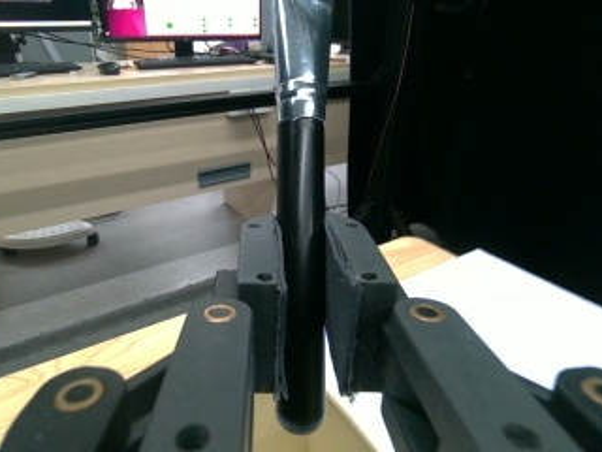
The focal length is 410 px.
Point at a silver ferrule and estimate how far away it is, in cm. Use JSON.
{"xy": [292, 51], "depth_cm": 10.9}
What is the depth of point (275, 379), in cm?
8.3
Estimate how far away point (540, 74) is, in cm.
102.5
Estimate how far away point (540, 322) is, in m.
0.390
